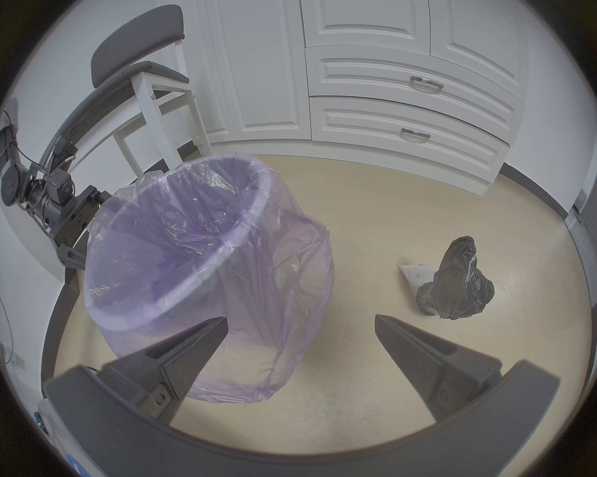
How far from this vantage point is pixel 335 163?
0.636 m

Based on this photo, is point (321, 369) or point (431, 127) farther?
point (431, 127)

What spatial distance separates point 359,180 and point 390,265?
1.143 ft

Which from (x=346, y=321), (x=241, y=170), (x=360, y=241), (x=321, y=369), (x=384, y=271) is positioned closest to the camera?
(x=241, y=170)

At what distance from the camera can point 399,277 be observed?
0.999 feet

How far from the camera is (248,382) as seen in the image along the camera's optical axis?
0.208m

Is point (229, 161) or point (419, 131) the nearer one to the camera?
point (229, 161)

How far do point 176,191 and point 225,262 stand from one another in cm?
18.9

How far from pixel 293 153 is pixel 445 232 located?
67.9 centimetres

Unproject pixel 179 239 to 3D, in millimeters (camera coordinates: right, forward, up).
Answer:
(-185, 216, -1)

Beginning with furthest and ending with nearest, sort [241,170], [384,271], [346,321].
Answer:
[384,271], [346,321], [241,170]

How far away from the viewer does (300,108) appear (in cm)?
52.3

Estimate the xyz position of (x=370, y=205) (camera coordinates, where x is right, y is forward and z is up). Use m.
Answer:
(0.215, 0.452, 0.100)

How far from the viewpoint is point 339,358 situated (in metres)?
0.227

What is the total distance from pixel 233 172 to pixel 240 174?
16 mm

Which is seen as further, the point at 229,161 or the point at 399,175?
the point at 399,175

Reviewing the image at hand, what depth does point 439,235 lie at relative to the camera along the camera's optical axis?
0.357m

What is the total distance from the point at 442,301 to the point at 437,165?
1.922 feet

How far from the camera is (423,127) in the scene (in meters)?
0.400

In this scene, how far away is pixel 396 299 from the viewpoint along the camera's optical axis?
0.277m

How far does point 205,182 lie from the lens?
20.0cm

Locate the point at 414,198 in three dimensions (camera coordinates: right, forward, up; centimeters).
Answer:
(38.5, 45.9, 13.3)

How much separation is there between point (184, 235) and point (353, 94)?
2.091 ft
